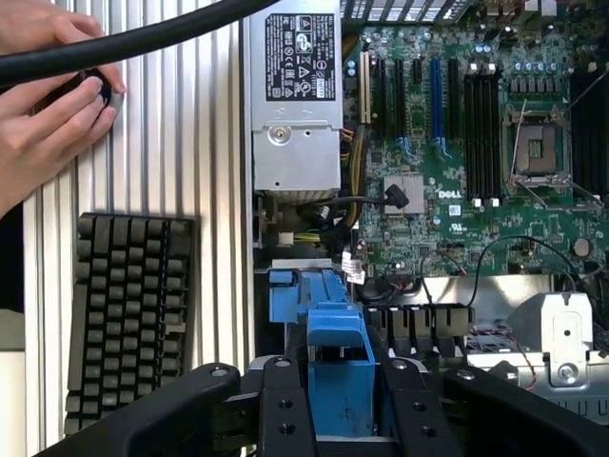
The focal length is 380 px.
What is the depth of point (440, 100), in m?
0.42
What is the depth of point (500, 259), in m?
0.43
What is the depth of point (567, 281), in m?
0.44
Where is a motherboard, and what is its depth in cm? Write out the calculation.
Position in the image: (489, 116)
Opposite edges: (475, 21), (478, 259)
Span in the image = √((478 - 475)² + (259 - 21)²) = 238 px
Physical span ≈ 27.3 cm
Depth = focal length · physical span / span in the image = 380 · 27.3 / 238 = 43.6 cm
